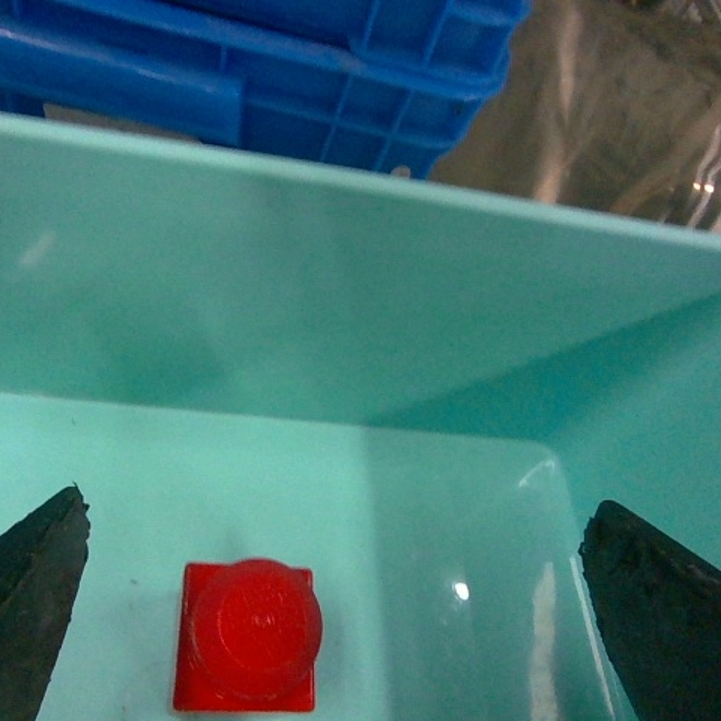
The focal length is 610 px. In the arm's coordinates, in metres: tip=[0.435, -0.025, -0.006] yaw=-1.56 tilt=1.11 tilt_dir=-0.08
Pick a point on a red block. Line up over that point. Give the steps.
Red block: pixel (248, 657)
Going straight down, the gripper lands at: (295, 561)
Gap right in the picture ≈ -0.009 m
Gap up in the picture ≈ -0.019 m
Picture right, in the arm's axes = (cos(yaw), sin(yaw)) = (cos(-1.56), sin(-1.56)) = (0.011, -1.000)
Picture up, in the arm's axes = (-sin(yaw), cos(yaw)) = (1.000, 0.011)
Move = gap right × picture right + gap up × picture up = -0.009 × (0.011, -1.000) + (-0.019) × (1.000, 0.011) = (-0.019, 0.009) m
Goal = tip + move = (0.435, -0.025) + (-0.019, 0.009) = (0.416, -0.016) m
Distance to move = √((-0.019)² + 0.009²) = 0.021 m
Lined up to begin with (within 0.02 m)? 0.021 ≥ 0.02, so no
